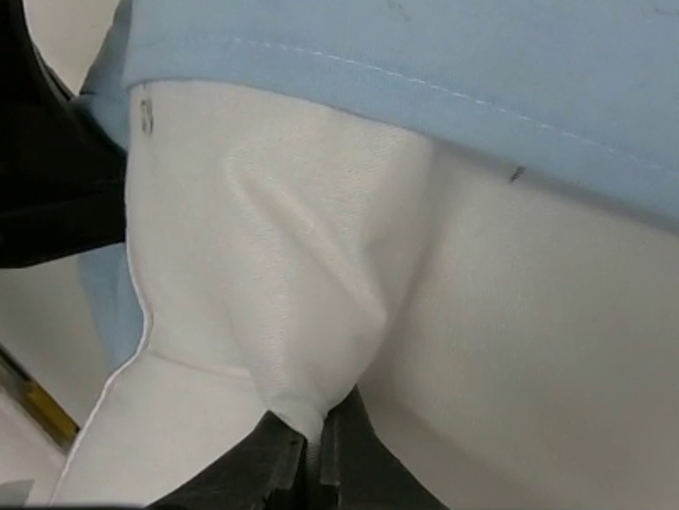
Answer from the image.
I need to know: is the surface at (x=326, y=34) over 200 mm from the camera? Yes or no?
No
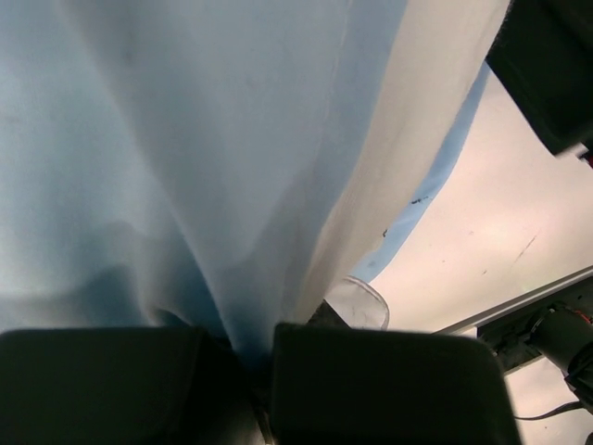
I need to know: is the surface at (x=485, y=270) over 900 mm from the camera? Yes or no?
No
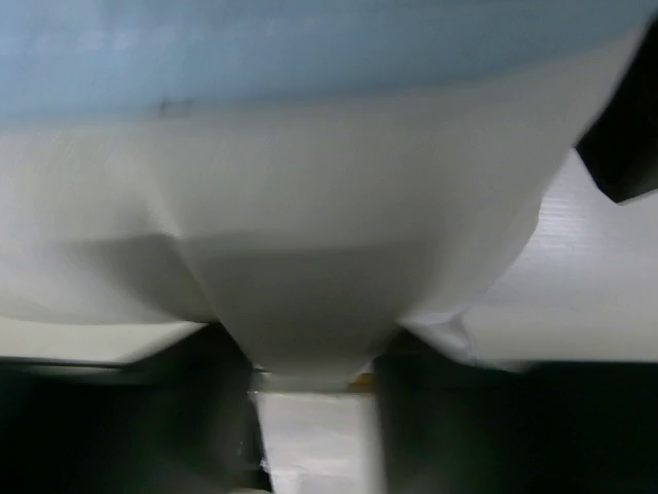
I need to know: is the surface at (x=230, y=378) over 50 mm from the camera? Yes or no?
Yes
